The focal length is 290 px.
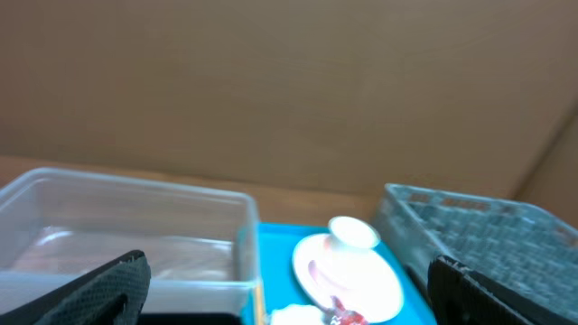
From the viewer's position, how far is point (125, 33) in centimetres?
49.9

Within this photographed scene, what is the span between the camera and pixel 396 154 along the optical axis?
0.75 metres

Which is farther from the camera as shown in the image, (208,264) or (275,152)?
(275,152)

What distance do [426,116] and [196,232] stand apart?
58.8cm

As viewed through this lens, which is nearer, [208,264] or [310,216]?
[208,264]

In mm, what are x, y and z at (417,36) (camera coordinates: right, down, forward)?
(269, -268, 614)

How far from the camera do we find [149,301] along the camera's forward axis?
1.040ft

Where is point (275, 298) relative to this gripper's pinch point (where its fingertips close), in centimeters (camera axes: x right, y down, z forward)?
(-2.1, 16.5, 33.6)

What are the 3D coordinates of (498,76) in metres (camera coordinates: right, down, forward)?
(0.505, -0.213, 0.705)

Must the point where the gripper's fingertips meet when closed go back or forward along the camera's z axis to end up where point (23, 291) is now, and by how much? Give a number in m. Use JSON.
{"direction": "forward", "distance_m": 0.181}

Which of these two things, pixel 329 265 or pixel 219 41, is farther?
pixel 219 41

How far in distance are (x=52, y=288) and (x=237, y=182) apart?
42.3 centimetres

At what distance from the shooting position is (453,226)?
723 mm

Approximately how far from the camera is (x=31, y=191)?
38.8cm

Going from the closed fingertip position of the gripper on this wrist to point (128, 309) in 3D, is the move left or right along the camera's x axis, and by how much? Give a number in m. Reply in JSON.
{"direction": "left", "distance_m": 0.046}

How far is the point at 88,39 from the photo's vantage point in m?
0.49

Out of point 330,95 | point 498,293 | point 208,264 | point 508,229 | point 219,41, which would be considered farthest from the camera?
point 508,229

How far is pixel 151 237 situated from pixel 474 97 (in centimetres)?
77.7

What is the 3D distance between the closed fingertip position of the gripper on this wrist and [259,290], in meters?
0.37

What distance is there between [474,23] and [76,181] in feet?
2.64

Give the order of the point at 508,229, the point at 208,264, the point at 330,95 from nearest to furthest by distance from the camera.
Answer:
the point at 208,264 → the point at 330,95 → the point at 508,229

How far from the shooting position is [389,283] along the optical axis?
19.20 inches

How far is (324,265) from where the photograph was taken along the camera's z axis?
0.46 meters

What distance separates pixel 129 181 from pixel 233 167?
25.9 centimetres

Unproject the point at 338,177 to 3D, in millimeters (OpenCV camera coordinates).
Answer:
(121, 34, 743)

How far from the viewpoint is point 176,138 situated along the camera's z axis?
60.9cm

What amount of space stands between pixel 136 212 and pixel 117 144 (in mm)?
210
